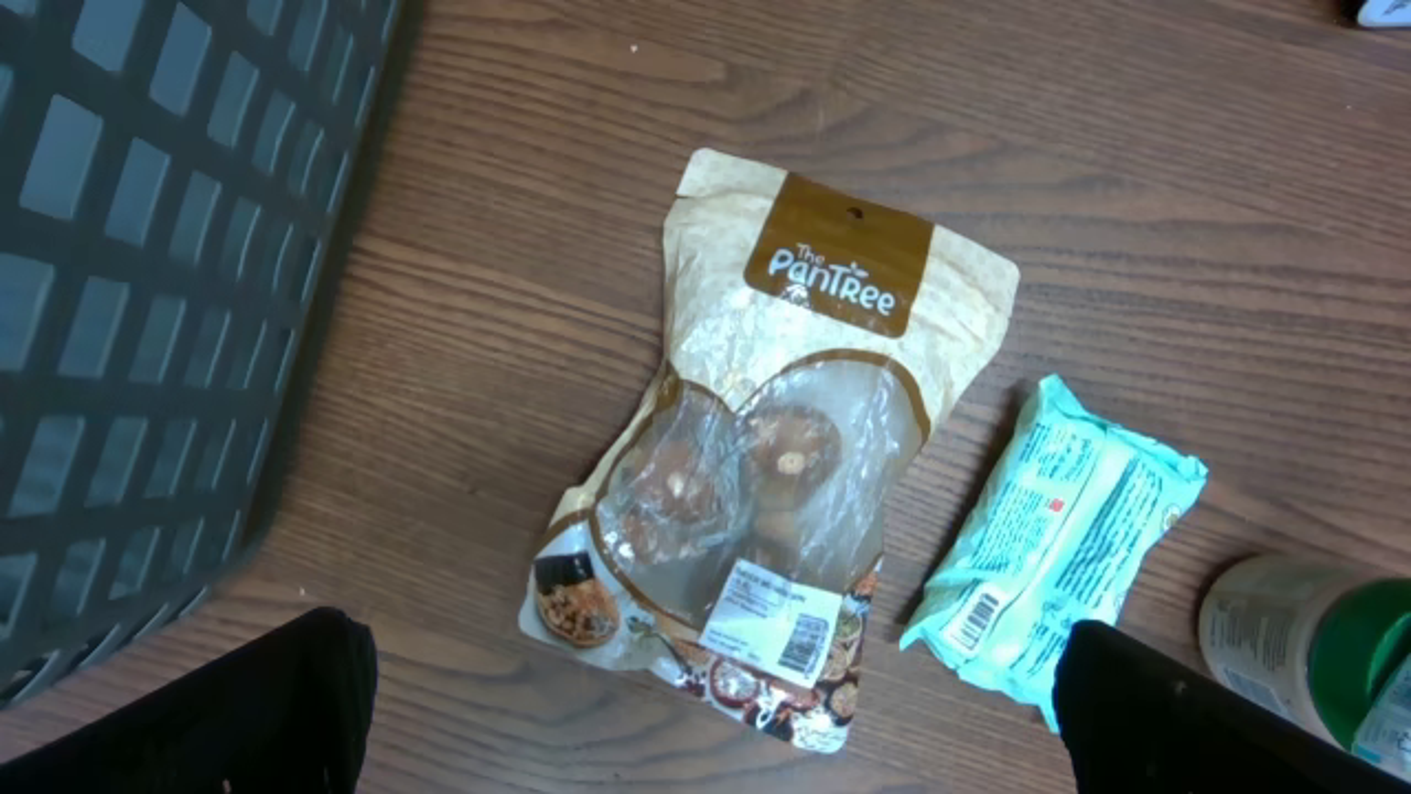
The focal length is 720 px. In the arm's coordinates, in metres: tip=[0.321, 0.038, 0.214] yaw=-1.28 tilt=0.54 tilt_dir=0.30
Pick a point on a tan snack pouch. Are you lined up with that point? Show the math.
Tan snack pouch: pixel (708, 561)
Spot straight below the gripper: (705, 523)
Gap right in the image ~ 0.002 m
Gap up in the image ~ -0.015 m
Image right, in the arm's axes = (cos(yaw), sin(yaw)) = (cos(-1.28), sin(-1.28)) = (0.287, -0.958)
Image up, in the arm's axes = (-sin(yaw), cos(yaw)) = (0.958, 0.287)
Move = gap right * image right + gap up * image up = 0.002 * (0.287, -0.958) + (-0.015) * (0.958, 0.287) = (-0.014, -0.006) m
New position = tip + move = (0.321, 0.038) + (-0.014, -0.006) = (0.307, 0.032) m
Distance to move = sqrt((-0.014)**2 + (-0.006)**2) = 0.015 m
Lined up (within 0.02 m)? 0.015 < 0.02, so yes
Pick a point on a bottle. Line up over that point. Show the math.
Bottle: pixel (1306, 620)
Spot straight below the gripper: (705, 523)
Gap right in the image ~ 0.218 m
Gap up in the image ~ -0.031 m
Image right, in the arm's axes = (cos(yaw), sin(yaw)) = (cos(-1.28), sin(-1.28)) = (0.287, -0.958)
Image up, in the arm's axes = (-sin(yaw), cos(yaw)) = (0.958, 0.287)
Move = gap right * image right + gap up * image up = 0.218 * (0.287, -0.958) + (-0.031) * (0.958, 0.287) = (0.033, -0.218) m
New position = tip + move = (0.321, 0.038) + (0.033, -0.218) = (0.354, -0.180) m
Distance to move = sqrt(0.033**2 + (-0.218)**2) = 0.220 m
Already lined up (within 0.02 m)? 0.220 >= 0.02, so no
